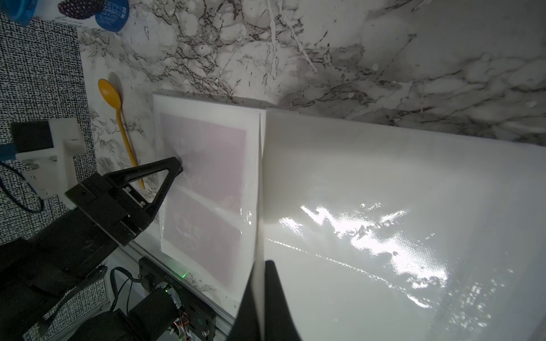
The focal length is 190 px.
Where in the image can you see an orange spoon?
column 110, row 94
